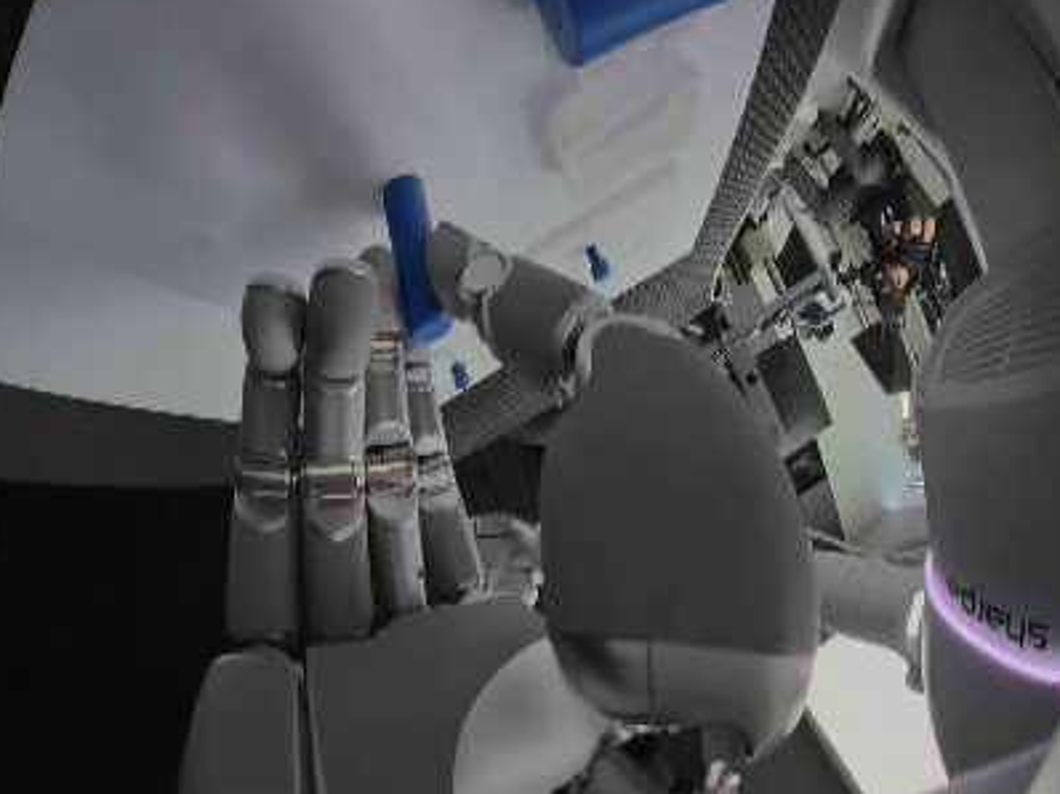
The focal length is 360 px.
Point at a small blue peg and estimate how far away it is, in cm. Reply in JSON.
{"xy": [411, 254], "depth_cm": 11.2}
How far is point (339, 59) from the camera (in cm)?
8.1
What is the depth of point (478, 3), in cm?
8.5
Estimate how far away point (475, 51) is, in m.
0.099
